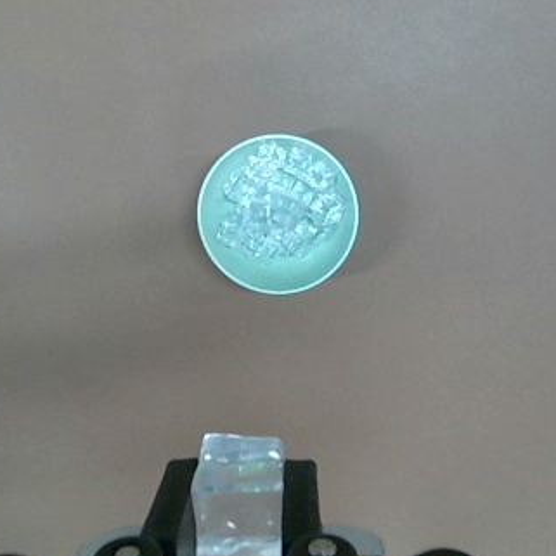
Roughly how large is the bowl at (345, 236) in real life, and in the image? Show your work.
Physical size ≈ 13.9 cm
Edges: (198, 215), (359, 215)
Size in pixels = 359 - 198 = 161 px
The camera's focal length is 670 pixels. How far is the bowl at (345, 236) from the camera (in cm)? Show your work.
Depth = focal length * physical size / size in pixels = 670 * 13.9 / 161 = 57.8 cm
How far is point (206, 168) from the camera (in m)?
0.610
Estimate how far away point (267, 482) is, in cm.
15.1
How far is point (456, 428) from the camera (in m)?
0.648
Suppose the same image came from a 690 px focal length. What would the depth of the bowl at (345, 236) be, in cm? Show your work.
Depth = focal length * physical size / size in pixels = 690 * 13.9 / 161 = 59.6 cm
